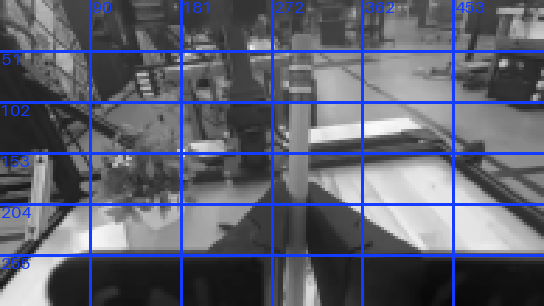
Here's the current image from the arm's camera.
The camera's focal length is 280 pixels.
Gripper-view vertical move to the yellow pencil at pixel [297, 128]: up
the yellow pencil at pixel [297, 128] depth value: 9.9 cm
